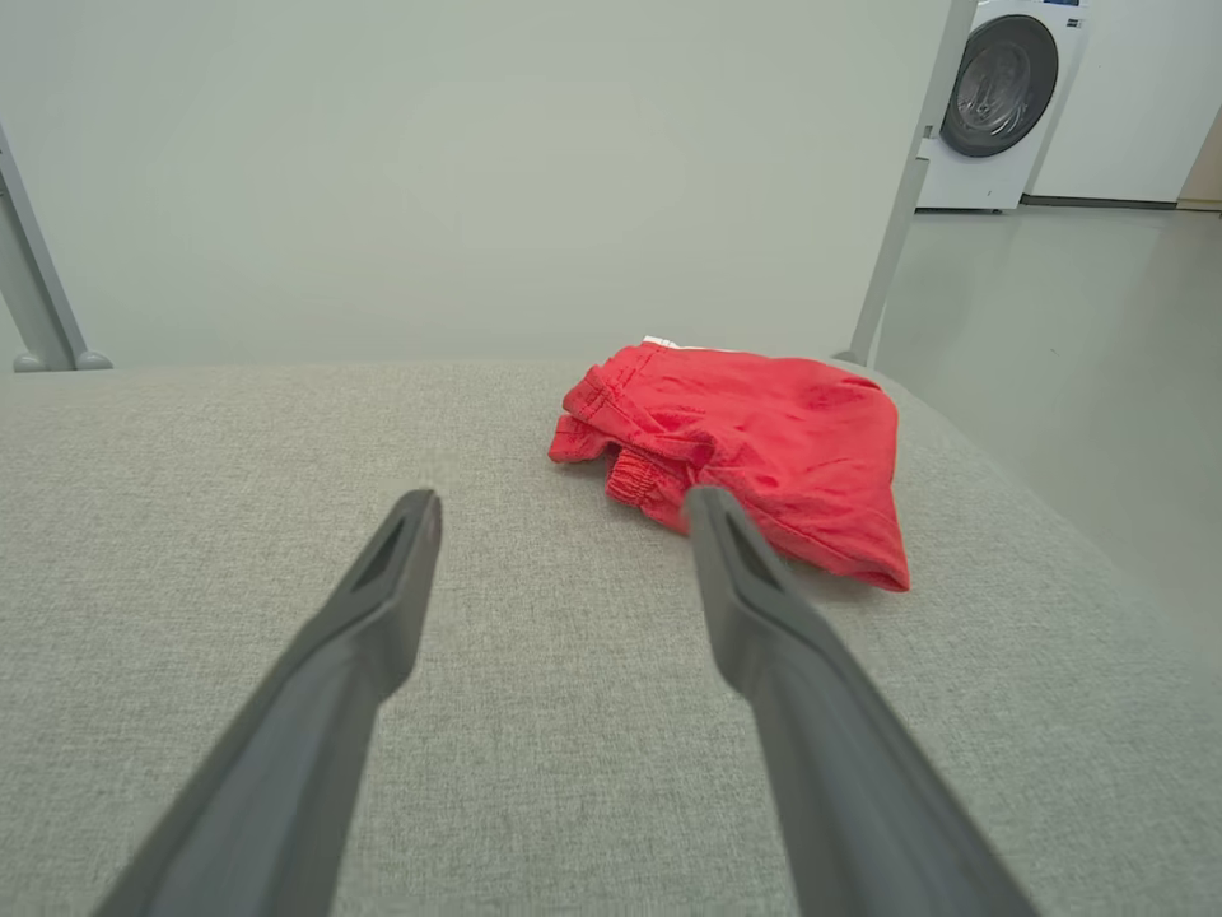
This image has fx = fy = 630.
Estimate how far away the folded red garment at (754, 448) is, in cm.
26.8
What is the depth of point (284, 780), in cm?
6.0
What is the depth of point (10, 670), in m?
0.210
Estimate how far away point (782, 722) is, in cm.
7.1
